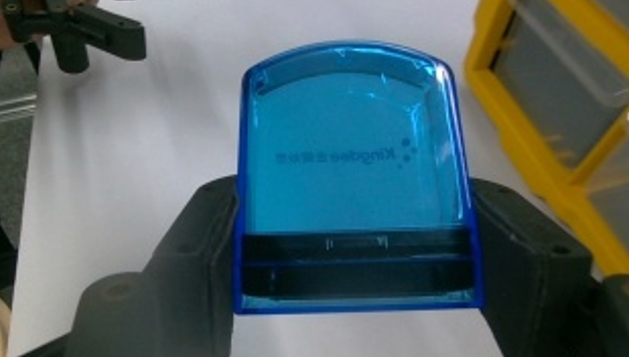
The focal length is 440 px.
the translucent blue case at (352, 169) range from camera: 8.5 cm.
the spot at pixel (341, 327) or the spot at pixel (151, 57) nearer camera: The spot at pixel (341, 327).
the spot at pixel (321, 136) depth from viewpoint: 8.6 cm.
